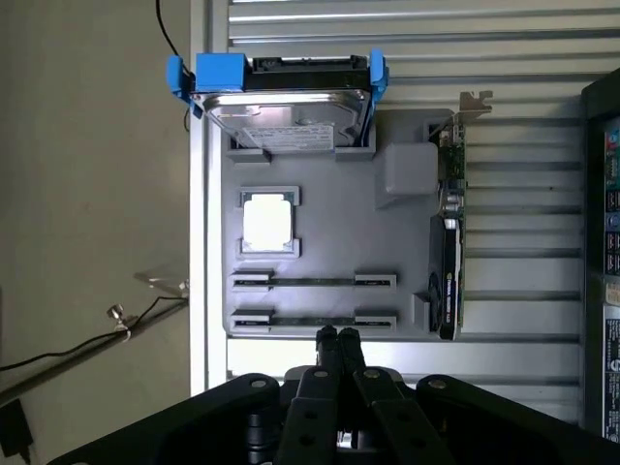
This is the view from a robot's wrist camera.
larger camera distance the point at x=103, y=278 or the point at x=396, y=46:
the point at x=103, y=278
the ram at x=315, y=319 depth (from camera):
348mm
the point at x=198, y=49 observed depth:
363mm
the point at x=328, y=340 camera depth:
146mm
